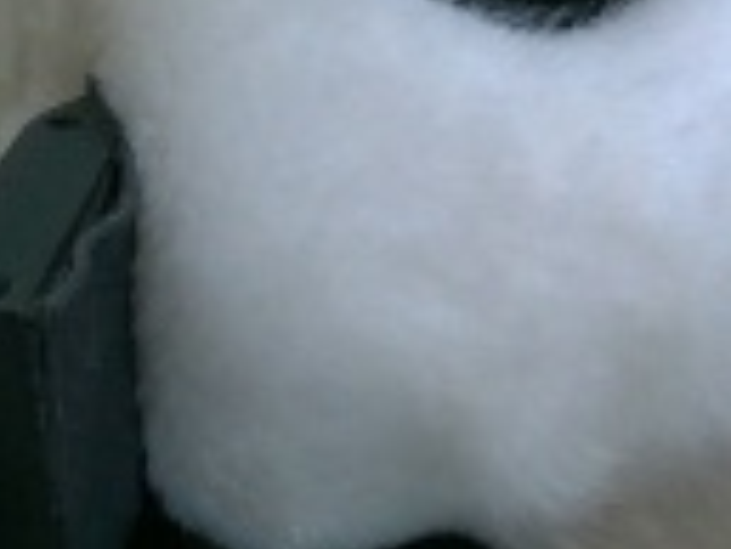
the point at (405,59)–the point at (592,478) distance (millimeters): 29
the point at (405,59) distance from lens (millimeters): 72
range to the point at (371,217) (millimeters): 74
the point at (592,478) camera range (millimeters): 79
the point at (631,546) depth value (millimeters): 82
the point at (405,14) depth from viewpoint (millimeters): 72
